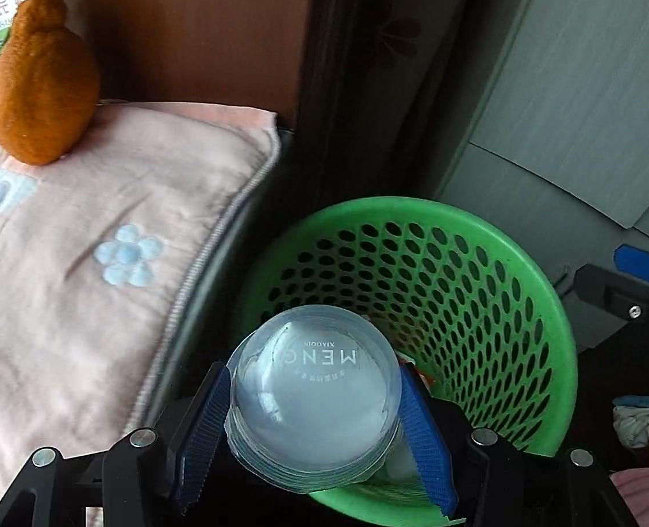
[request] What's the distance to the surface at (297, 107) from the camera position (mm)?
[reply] 264 millimeters from the camera.
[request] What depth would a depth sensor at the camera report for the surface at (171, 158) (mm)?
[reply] I'd estimate 233 millimeters.
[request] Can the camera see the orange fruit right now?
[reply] Yes
